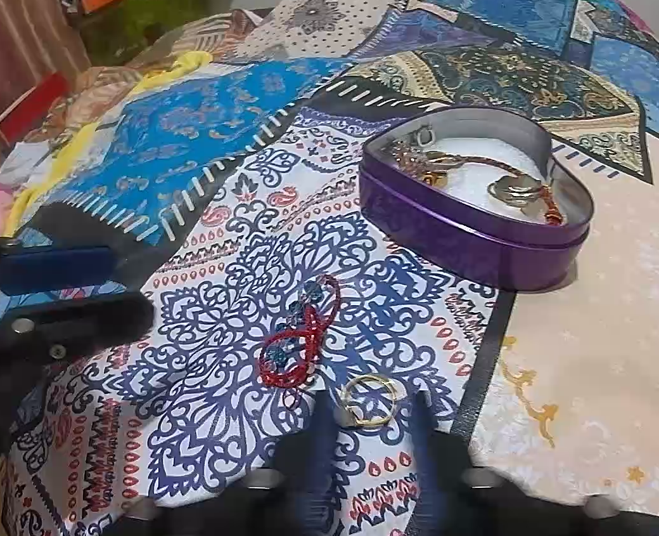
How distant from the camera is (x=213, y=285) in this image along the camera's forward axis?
18.4 centimetres

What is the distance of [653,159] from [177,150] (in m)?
0.337

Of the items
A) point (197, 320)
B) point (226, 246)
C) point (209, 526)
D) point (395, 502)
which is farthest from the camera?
point (226, 246)

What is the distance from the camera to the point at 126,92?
2.575 feet

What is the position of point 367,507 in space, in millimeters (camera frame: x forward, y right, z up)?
(96, 10, -67)

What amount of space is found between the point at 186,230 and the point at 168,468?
0.438ft

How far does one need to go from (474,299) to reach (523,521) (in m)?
0.095

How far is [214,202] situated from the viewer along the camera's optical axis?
0.213m

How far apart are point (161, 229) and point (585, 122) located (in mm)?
290

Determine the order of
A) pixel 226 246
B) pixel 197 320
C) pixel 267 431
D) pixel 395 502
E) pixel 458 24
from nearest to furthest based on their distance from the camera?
pixel 395 502, pixel 267 431, pixel 197 320, pixel 226 246, pixel 458 24

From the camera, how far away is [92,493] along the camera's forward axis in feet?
0.324

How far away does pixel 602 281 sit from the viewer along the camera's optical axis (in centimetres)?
14.6

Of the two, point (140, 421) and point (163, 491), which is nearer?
point (163, 491)

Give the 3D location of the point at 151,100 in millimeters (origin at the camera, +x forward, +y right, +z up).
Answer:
(352, -186, 176)

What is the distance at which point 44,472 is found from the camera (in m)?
0.112

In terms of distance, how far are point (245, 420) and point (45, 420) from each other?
0.343 ft

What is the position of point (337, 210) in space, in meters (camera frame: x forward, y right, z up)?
(0.189, 0.004, 0.028)

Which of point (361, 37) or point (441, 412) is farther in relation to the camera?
point (361, 37)

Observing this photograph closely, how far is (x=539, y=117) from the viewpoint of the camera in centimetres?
23.2

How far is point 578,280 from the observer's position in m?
0.147

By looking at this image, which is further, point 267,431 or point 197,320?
point 197,320

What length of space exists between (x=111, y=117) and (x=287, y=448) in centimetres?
46.6

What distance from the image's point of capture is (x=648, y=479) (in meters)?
0.079
